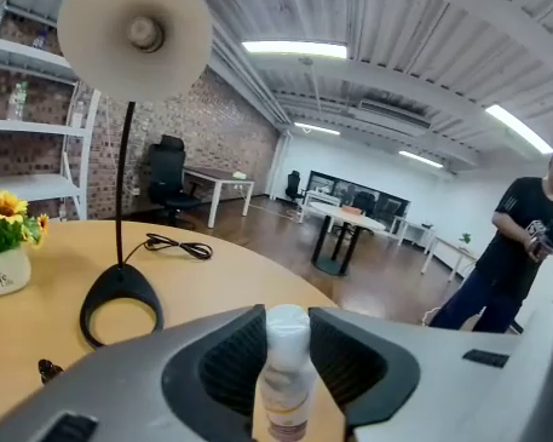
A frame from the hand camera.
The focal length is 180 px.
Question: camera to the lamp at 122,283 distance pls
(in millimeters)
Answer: About 290 mm

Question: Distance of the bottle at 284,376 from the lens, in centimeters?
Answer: About 10.2 cm

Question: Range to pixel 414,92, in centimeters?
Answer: About 182.8 cm

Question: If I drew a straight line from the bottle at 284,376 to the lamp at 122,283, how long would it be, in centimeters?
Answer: About 35.8 cm

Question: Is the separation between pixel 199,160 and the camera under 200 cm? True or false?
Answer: False

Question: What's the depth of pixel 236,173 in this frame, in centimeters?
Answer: About 299.9 cm

